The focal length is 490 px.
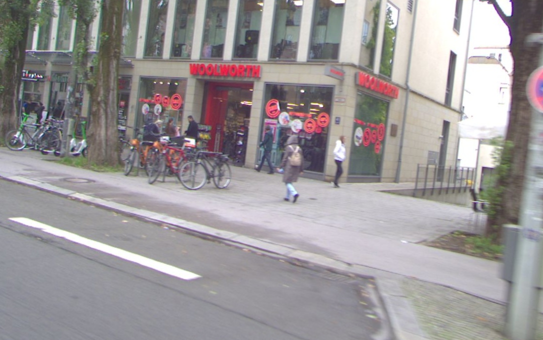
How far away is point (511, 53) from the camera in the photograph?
863 cm

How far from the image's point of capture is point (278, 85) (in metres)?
20.1

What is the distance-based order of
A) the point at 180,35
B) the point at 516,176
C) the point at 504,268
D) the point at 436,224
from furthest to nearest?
the point at 180,35
the point at 436,224
the point at 516,176
the point at 504,268

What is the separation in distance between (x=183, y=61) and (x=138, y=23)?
5.78m

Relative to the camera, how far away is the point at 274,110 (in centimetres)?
1967

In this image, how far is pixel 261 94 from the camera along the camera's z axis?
2002 centimetres

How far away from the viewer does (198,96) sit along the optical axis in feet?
73.5

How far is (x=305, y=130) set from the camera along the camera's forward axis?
18.7m

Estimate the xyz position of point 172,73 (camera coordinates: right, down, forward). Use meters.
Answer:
(-4.57, -4.32, 23.08)

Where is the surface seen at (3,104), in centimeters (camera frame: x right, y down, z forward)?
(-969, -231, 1846)

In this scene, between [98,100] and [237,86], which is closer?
[98,100]

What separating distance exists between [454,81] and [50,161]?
22297mm

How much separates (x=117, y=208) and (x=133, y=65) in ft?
55.6

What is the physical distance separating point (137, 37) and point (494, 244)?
22.9m

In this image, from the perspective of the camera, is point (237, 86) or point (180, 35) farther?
point (180, 35)

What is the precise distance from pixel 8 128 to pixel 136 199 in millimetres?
11067

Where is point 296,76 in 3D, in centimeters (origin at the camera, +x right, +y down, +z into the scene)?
(100, -349, 1900)

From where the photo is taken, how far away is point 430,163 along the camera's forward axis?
26237 millimetres

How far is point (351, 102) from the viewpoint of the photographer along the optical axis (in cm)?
1802

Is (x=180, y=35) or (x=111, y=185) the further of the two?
(x=180, y=35)

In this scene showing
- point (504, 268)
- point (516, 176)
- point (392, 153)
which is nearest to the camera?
point (504, 268)

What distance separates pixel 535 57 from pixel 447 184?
16.7 m

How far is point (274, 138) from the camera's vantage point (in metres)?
18.9
